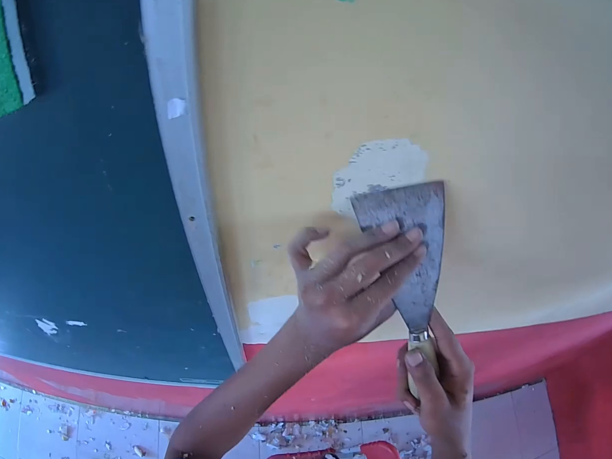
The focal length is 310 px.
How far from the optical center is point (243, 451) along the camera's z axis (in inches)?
51.45

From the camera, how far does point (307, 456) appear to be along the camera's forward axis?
1.06 metres

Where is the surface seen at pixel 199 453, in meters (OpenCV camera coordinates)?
(-0.124, 0.252, 0.268)

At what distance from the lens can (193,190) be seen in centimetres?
19.5

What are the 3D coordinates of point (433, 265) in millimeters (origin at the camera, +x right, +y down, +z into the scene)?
(102, 27, 230)

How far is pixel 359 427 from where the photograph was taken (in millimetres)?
1472

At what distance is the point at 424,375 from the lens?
21.9cm

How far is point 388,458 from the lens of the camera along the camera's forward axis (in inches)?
33.49

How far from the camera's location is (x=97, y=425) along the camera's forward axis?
122.9cm

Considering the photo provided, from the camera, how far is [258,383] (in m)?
0.28

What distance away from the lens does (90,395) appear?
4.096 feet

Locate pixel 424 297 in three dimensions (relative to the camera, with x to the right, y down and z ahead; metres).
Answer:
(0.097, 0.054, 0.235)
